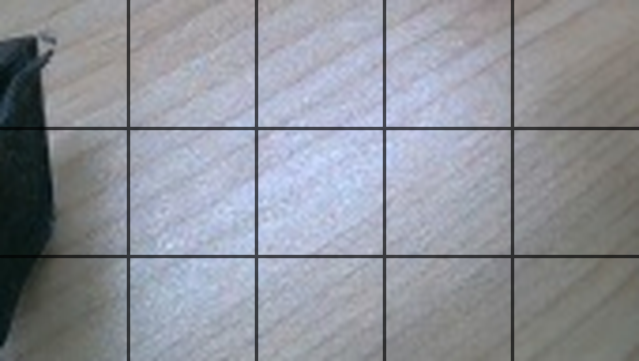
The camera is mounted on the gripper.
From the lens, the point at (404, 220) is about 10.3 cm away.
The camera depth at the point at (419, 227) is 10.3 cm.
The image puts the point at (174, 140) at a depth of 10.5 cm.
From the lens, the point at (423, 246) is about 10.2 cm away.
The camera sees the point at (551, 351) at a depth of 9.9 cm.
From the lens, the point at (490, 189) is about 10.5 cm away.
